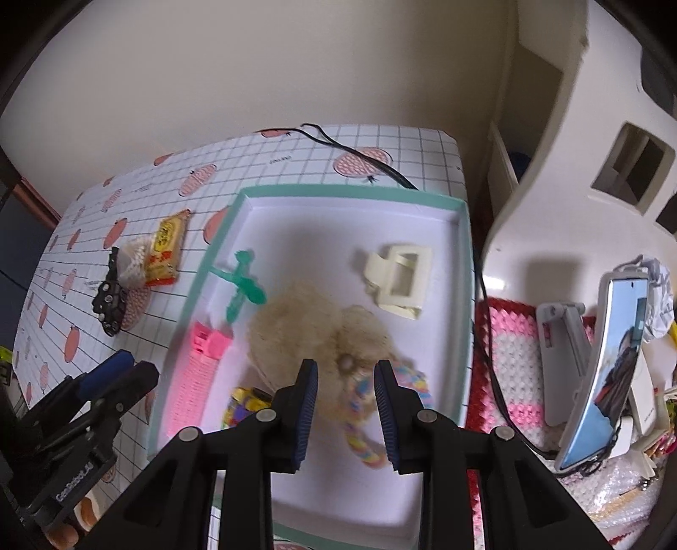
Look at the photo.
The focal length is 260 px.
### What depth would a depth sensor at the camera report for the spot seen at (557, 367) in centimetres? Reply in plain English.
Close to 17.0 cm.

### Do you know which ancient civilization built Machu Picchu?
The Inca

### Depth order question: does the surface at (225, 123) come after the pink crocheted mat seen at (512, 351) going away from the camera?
Yes.

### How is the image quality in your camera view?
The picture is a little soft and hazy, but the main objects are still easy to make out.

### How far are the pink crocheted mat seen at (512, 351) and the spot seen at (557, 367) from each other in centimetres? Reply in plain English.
I'd say 5.3 cm.

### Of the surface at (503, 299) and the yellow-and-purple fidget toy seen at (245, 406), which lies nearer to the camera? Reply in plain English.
The yellow-and-purple fidget toy seen at (245, 406), by the look of it.

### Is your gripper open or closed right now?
Open

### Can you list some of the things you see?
Tray, scrunchie, green clip, pink strip, yellow packet, phone, white chair

